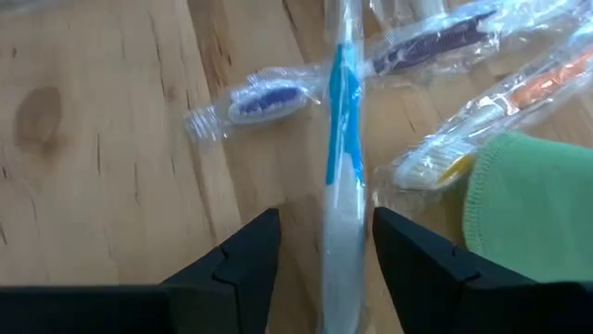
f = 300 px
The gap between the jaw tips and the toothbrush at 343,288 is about 1.0in.
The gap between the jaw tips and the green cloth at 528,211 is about 2.7in.
